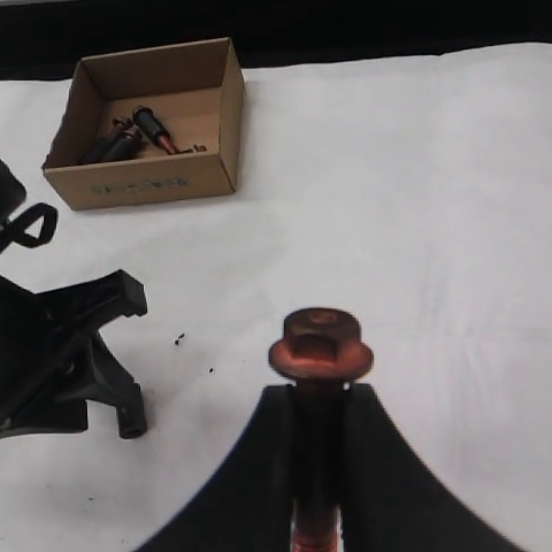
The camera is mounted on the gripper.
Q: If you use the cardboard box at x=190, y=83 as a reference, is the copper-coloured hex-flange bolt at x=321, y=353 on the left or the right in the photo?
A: right
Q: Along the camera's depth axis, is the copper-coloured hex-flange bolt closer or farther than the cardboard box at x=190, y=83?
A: closer
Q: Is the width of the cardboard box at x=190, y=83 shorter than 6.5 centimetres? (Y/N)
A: N
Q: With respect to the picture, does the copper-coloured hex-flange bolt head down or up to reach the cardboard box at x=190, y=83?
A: up
